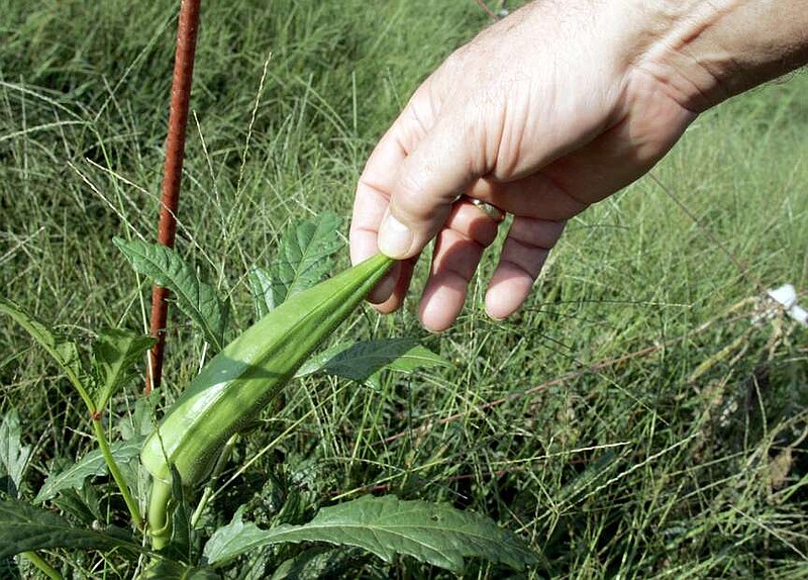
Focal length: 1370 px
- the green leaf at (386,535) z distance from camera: 25.0 inches.
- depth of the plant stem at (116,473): 24.5 inches.
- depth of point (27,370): 34.2 inches.
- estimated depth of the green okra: 25.3 inches.
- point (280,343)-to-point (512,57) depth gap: 3.9 inches.
